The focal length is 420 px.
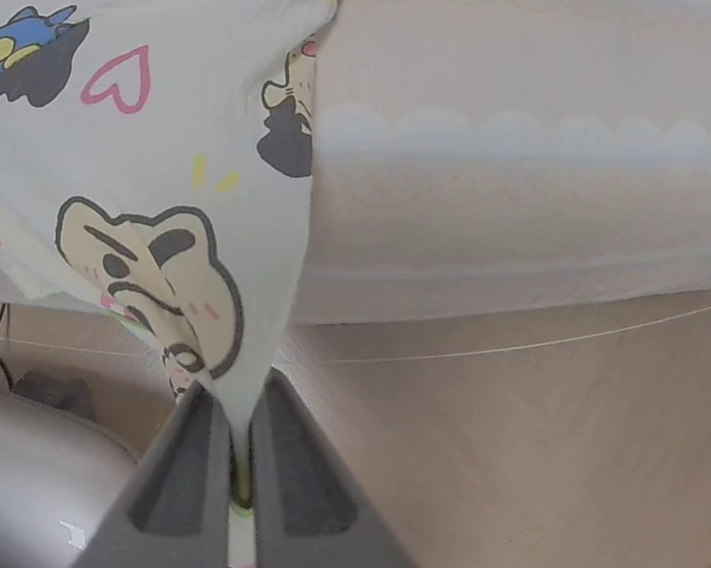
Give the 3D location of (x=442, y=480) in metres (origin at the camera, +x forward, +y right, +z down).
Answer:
(0.556, 0.117, 0.251)

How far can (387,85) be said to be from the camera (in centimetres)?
12.9

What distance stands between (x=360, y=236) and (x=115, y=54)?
10.4cm

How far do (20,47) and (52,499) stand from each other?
0.293 metres

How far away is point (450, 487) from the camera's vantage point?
0.557 metres

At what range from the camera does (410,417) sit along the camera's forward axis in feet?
1.835

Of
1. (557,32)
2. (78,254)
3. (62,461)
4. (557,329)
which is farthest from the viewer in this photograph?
(557,329)

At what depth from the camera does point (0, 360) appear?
17.36 inches

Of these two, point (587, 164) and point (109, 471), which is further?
point (109, 471)

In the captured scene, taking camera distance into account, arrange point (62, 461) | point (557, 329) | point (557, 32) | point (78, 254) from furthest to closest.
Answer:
point (557, 329)
point (62, 461)
point (557, 32)
point (78, 254)

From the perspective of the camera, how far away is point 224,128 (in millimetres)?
95

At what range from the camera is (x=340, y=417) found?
0.547 m

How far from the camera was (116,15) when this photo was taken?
92 millimetres

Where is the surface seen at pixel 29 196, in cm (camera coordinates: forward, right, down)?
(8.7, -8.4, -1.8)

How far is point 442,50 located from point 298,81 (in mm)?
57

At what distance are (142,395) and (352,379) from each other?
26.3 cm

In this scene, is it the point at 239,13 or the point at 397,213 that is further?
the point at 397,213

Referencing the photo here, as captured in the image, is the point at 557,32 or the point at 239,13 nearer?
the point at 239,13

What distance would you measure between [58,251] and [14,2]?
99mm

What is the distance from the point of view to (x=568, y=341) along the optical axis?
23.86 inches

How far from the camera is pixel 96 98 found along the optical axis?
0.089 m

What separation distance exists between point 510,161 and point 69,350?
0.553 m

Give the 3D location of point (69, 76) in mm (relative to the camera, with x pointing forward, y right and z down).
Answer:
(88, -78, -55)
